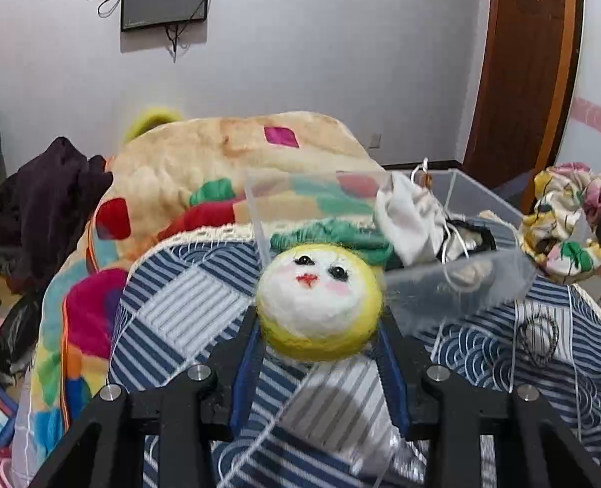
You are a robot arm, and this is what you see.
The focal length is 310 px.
Quick one: depth of pixel (364,132)? Measure in feet. Number only. -> 5.8
How far back from the lens is pixel (498,136)? Measure in feet. Number only. -> 5.7
Let me know whether pixel (200,234) is farther from the camera than 0.5 feet. -> Yes.
What's the distance to pixel (59,226) from the camera position? Measure in feet. Number only. -> 1.6
